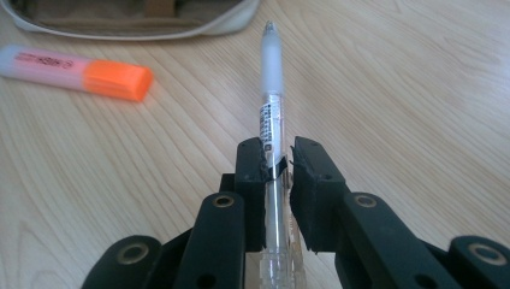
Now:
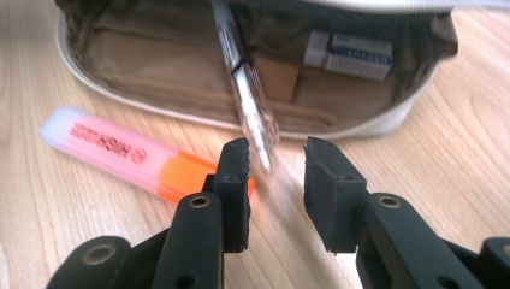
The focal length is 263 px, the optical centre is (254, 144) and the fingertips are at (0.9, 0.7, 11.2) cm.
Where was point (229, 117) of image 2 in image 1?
[133, 33]
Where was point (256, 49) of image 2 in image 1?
out of view
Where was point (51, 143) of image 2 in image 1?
[1, 69]
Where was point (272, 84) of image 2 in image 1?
[151, 6]
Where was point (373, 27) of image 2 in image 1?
out of view
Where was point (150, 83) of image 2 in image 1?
[77, 22]
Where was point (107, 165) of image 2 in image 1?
[45, 74]
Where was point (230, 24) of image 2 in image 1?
out of view
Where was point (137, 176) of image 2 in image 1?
[67, 76]
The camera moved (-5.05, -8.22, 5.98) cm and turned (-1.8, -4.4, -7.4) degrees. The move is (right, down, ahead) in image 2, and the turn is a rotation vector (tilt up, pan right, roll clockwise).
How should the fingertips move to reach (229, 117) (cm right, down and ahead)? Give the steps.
In image 1: (133, 33)
Lens distortion: small
Corrected for the turn = (133, 33) rotated by (1.8, 4.4, 7.4) degrees = (170, 13)
Parallax in y = 13 - 117 = -104 px
Pixels from centre = 13 - 144 = -131 px
Depth = (focal length * move down - pixels from centre * move ahead) / parallax = (263 * (-8.22) - (-131) * 5.98) / (-104) = (-2161.86 - (-783.38)) / (-104) = -1378.48 / (-104) = 13.3 cm
Right of the camera = (x - centre x) * depth / focal length = (229 - 254) * 13.3 / 263 = -1.3 cm
Down from the camera = (y - centre y) * depth / focal length = (117 - 144) * 13.3 / 263 = -1.4 cm
Offset = (right, down, depth) - fingertips = (-1.3, -1.4, 13.3) - (0.9, 0.7, 11.2) = (-2.2, -2.1, 2.1) cm
Would the fingertips close on that exact spot? no
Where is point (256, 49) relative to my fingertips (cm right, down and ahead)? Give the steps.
In image 1: out of view, so can't triangulate
Depth by eye: about 14.7 cm
Right of the camera = (x - centre x) * depth / focal length = (256 - 254) * 14.7 / 263 = 0.1 cm
Down from the camera = (y - centre y) * depth / focal length = (49 - 144) * 14.7 / 263 = -5.3 cm
Offset = (right, down, depth) - fingertips = (0.1, -5.3, 14.7) - (0.9, 0.7, 11.2) = (-0.8, -6.0, 3.5) cm
Would the fingertips close on that exact spot? no
